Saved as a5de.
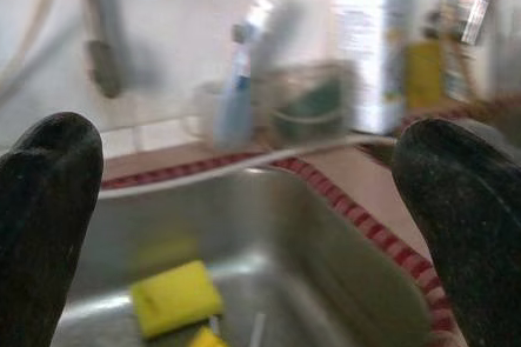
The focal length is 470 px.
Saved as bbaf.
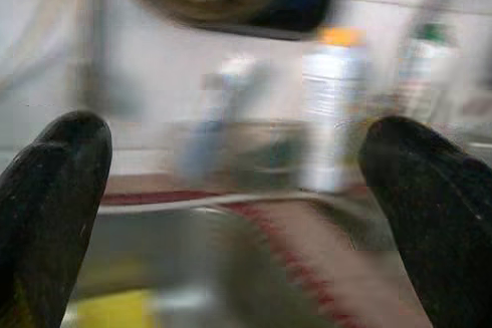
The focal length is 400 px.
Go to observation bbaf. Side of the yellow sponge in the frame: left.
